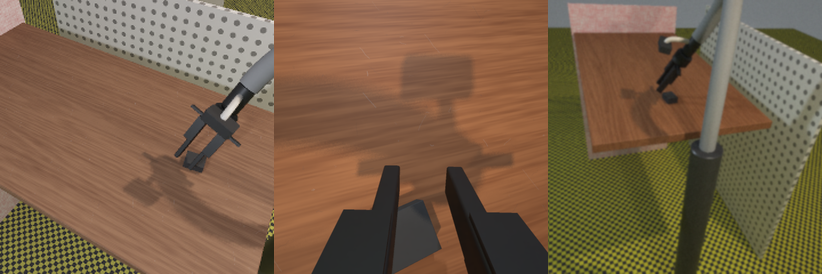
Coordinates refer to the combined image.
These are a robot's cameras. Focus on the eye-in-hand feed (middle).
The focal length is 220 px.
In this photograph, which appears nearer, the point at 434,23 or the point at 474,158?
the point at 474,158

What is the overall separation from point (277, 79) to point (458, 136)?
17.4 cm

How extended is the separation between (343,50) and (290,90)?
0.062 meters

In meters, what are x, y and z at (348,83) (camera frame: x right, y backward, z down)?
(-0.058, -0.202, -0.050)

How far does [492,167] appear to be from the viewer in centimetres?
21.2

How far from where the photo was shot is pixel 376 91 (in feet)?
0.676

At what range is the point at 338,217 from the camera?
0.173 metres

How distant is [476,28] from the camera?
251 millimetres

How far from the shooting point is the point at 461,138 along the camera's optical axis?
21.2cm

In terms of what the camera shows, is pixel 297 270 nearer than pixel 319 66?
Yes

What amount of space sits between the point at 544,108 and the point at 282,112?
0.267m

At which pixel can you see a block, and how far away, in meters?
[413, 235], 0.160 meters

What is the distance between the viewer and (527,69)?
251mm

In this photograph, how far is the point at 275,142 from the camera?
17.7 centimetres

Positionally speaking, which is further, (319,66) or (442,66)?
(442,66)

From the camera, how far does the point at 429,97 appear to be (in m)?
0.216

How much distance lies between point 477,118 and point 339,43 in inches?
6.16

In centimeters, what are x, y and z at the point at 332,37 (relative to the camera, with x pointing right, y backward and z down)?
(-7.7, -21.0, -9.8)
